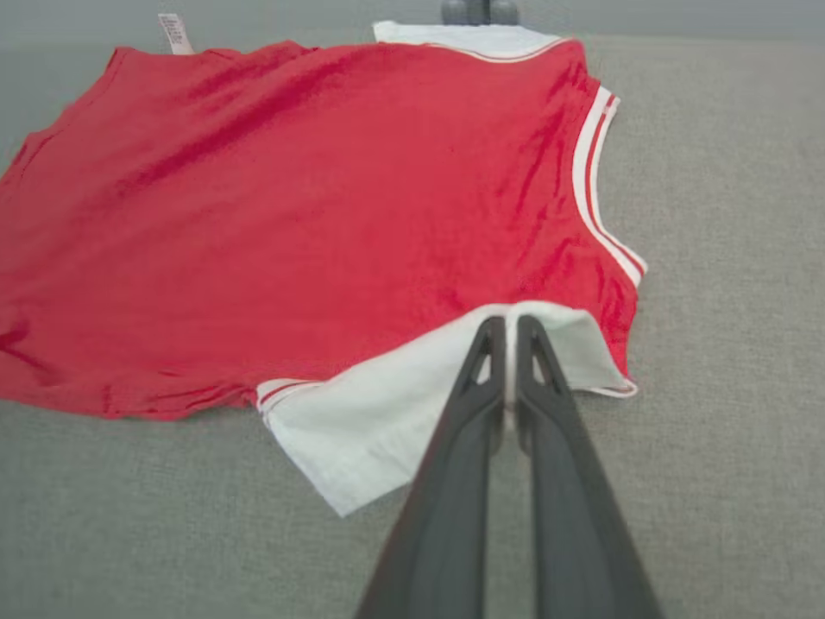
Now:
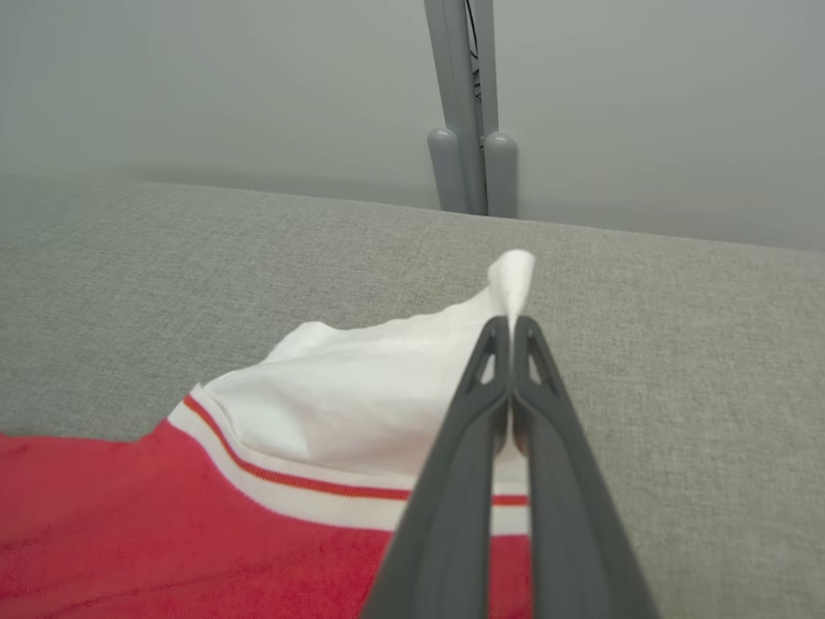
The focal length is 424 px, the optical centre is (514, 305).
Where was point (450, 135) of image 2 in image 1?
[465, 6]
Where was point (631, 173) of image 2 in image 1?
[619, 29]
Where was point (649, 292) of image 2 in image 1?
[627, 52]
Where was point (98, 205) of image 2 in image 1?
[229, 40]
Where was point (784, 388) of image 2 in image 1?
[711, 90]
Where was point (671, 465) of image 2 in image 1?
[640, 123]
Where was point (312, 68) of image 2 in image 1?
out of view
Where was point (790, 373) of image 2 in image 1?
[716, 83]
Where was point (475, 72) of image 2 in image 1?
out of view
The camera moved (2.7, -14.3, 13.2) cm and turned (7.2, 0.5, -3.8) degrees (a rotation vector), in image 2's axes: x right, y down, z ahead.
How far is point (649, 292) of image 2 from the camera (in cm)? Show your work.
In image 1: (627, 52)
Lens distortion: small
With the camera's turn undone = (627, 52) rotated by (-7.2, -0.5, 3.8) degrees = (630, 127)
Disparity in y = 127 - 292 = -165 px
Pixels from centre = 127 - 305 = -178 px
Depth = (focal length * move down - pixels from centre * move ahead) / disparity = (424 * (-14.3) - (-178) * 13.2) / (-165) = (-6063.2 - (-2349.6)) / (-165) = -3713.6 / (-165) = 22.5 cm
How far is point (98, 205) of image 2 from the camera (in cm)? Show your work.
In image 1: (229, 40)
Lens distortion: too large to triangulate
Estimated depth ~ 26.8 cm
